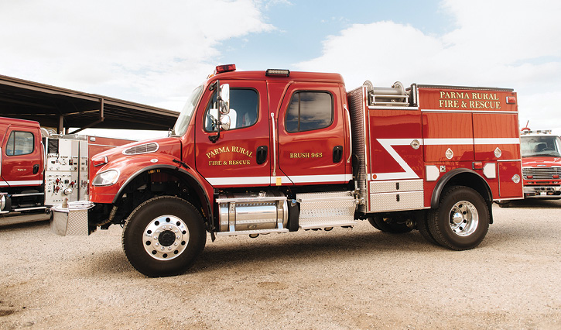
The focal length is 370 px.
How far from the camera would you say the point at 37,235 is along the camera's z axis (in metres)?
8.09

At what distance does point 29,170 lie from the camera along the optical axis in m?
9.34

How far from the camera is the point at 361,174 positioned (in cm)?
565

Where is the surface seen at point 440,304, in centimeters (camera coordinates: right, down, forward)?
(155, 135, 361)

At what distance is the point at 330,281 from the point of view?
173 inches

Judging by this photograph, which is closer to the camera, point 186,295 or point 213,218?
point 186,295

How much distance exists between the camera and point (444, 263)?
514 cm

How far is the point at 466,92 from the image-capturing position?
6.16 metres

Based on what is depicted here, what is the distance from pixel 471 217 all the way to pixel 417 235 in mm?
1496

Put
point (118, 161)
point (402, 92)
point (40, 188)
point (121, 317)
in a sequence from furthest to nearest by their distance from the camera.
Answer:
point (40, 188), point (402, 92), point (118, 161), point (121, 317)

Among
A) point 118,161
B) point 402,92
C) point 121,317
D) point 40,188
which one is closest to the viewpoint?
point 121,317

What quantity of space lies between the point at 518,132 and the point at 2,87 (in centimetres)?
1510

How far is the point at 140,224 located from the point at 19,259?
2734 mm

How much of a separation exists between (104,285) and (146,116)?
16843 mm

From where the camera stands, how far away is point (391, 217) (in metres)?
6.88

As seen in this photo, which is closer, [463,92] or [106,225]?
[106,225]

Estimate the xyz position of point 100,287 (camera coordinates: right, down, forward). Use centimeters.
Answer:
(-208, 142, 431)

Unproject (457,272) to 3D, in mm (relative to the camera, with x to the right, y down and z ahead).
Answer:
(2230, 1349, 4699)

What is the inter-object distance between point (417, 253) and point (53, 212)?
207 inches

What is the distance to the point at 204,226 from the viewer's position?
4.88m

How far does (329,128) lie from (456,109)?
7.38 ft

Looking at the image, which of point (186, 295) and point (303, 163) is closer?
point (186, 295)

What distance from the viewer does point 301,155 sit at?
211 inches
